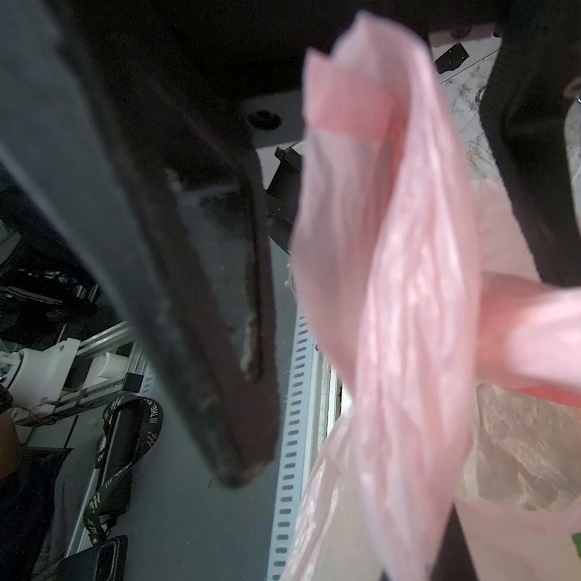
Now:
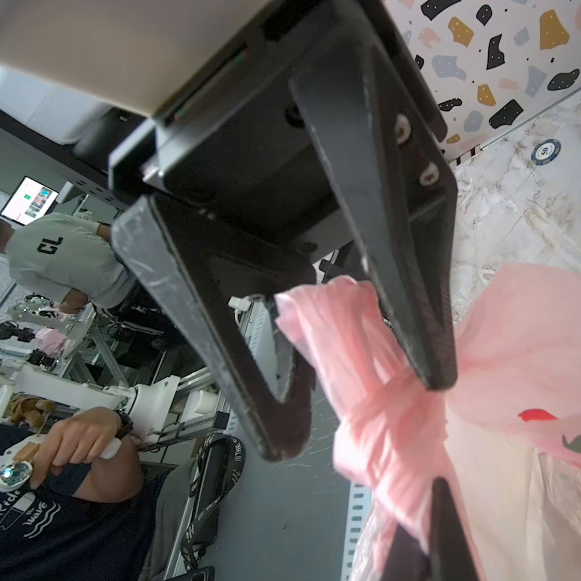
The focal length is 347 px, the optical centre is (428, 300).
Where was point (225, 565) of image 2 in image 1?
[139, 533]
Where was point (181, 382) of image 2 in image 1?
[82, 345]
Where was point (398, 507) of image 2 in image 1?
moved
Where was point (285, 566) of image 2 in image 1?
[210, 523]
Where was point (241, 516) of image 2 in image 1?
[159, 480]
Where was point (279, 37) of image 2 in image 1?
moved
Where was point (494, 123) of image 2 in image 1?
[438, 67]
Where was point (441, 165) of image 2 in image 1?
moved
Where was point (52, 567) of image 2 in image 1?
out of view
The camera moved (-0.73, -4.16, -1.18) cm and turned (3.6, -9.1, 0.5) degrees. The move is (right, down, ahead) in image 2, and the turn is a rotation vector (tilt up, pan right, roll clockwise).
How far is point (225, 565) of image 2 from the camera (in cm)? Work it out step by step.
In image 1: (139, 533)
Lens distortion: small, but non-square pixels can throw off triangulation
Depth ≈ 52.8 cm
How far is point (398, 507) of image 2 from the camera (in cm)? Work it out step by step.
In image 1: it moved, so can't triangulate
Depth ≈ 8.2 cm
